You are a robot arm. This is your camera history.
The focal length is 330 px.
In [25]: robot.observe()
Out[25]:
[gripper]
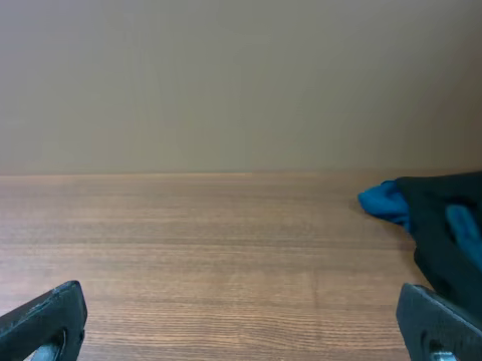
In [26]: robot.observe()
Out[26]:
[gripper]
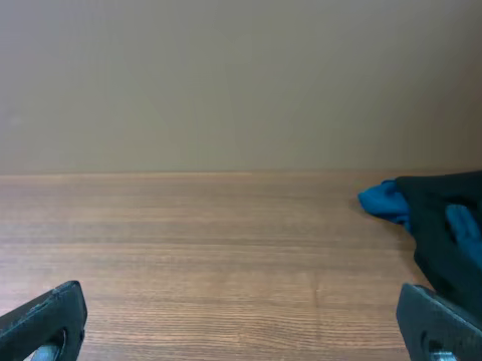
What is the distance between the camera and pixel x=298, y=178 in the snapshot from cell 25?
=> I'd estimate 603 mm.
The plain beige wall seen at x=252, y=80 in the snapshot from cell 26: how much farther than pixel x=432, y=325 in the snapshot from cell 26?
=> About 471 mm further away.
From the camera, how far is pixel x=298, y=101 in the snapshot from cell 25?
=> I'd say 563 mm.
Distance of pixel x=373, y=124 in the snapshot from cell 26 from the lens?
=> 576 mm, roughly.
